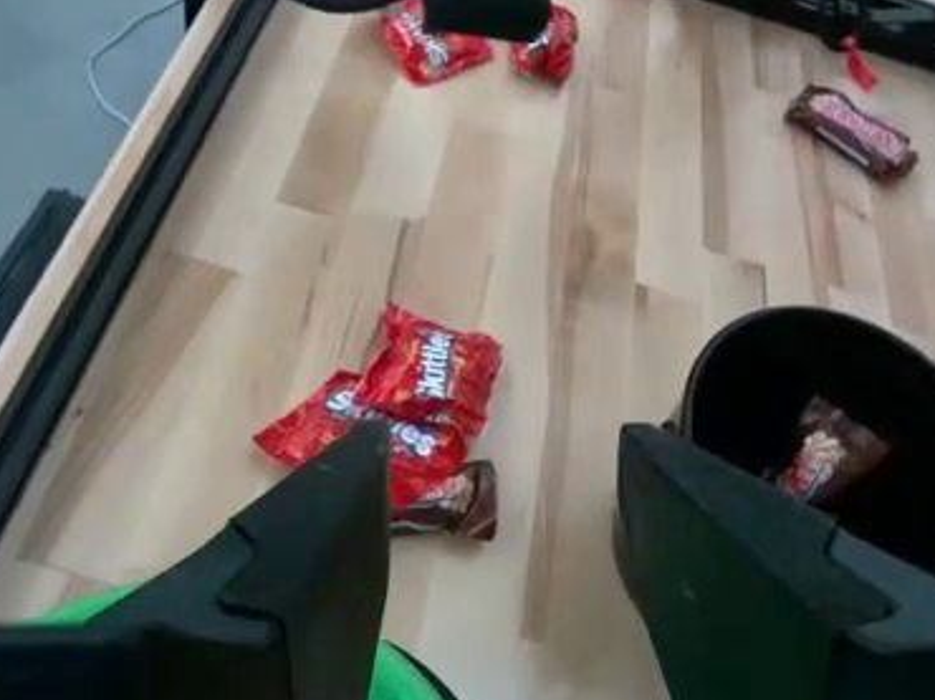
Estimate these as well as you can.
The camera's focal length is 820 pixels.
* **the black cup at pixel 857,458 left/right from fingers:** Right: 18.5cm
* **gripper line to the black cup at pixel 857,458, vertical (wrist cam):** Down: 13.7cm
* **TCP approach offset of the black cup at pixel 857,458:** 23.6cm
